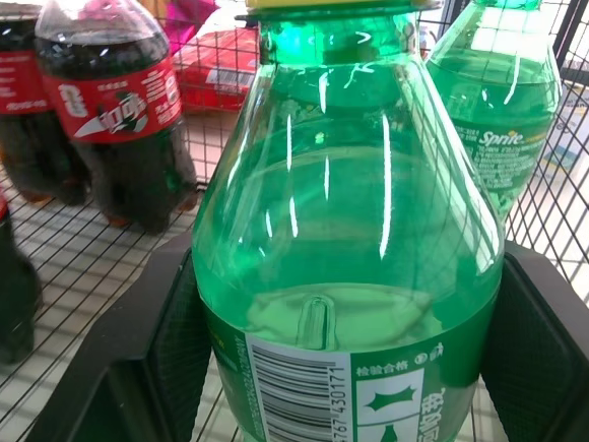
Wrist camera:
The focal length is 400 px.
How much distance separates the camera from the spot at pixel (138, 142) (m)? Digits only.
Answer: 0.22
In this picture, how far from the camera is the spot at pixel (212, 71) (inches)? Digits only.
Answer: 16
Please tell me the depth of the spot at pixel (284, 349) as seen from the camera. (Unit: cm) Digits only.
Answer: 6
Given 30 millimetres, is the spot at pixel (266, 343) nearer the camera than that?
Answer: No
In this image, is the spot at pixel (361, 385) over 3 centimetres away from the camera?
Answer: Yes
